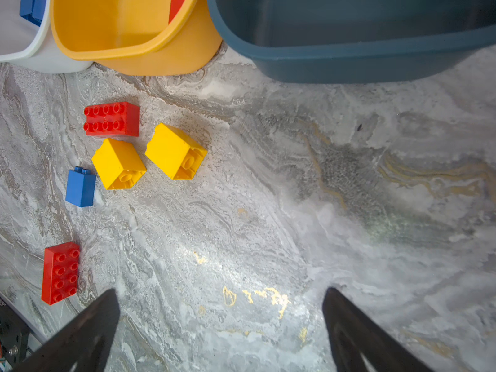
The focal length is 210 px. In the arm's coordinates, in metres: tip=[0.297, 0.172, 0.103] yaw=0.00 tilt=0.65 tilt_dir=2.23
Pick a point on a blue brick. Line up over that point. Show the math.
Blue brick: pixel (81, 180)
Going straight down, the gripper lands at: (262, 248)
Offset right in the picture: about -0.216 m
Offset up in the picture: about 0.057 m
Picture right, in the arm's axes = (cos(yaw), sin(yaw)) = (cos(0.00), sin(0.00)) = (1.000, 0.000)
Picture up, in the arm's axes = (-sin(yaw), cos(yaw)) = (0.000, 1.000)
Move = offset right * picture right + offset up * picture up = -0.216 * (1.000, 0.000) + 0.057 * (0.000, 1.000) = (-0.216, 0.057) m
Target = tip + move = (0.297, 0.172) + (-0.216, 0.057) = (0.081, 0.229) m
Distance to move = sqrt((-0.216)^2 + 0.057^2) = 0.223 m
Lined up before moving (within 0.02 m)? 0.223 >= 0.02, so no
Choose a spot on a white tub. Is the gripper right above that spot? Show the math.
White tub: pixel (11, 40)
Going straight down, the gripper lands at: (262, 248)
Offset right in the picture: about -0.327 m
Offset up in the picture: about 0.233 m
Picture right, in the arm's axes = (cos(yaw), sin(yaw)) = (cos(0.00), sin(0.00)) = (1.000, 0.000)
Picture up, in the arm's axes = (-sin(yaw), cos(yaw)) = (0.000, 1.000)
Move = offset right * picture right + offset up * picture up = -0.327 * (1.000, 0.000) + 0.233 * (0.000, 1.000) = (-0.327, 0.233) m
Target = tip + move = (0.297, 0.172) + (-0.327, 0.233) = (-0.030, 0.405) m
Distance to move = sqrt((-0.327)^2 + 0.233^2) = 0.402 m
Lined up (within 0.02 m)? 0.402 >= 0.02, so no
